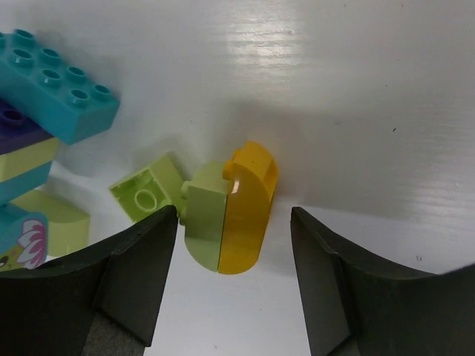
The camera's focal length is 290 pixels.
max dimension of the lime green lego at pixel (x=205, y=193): 49 mm
